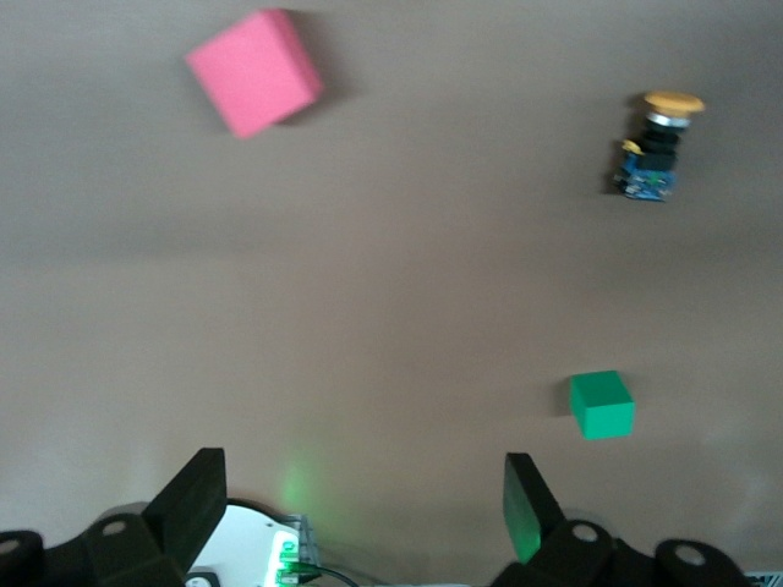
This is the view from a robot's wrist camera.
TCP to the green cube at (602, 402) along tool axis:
31.8 centimetres
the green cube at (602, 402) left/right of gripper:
Right
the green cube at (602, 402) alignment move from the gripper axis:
22.3 centimetres right, then 7.3 centimetres down
